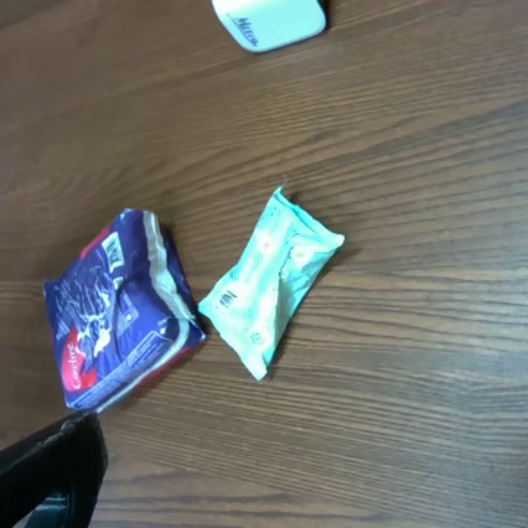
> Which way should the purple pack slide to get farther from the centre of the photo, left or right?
Left
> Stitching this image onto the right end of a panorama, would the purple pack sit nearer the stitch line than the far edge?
Yes
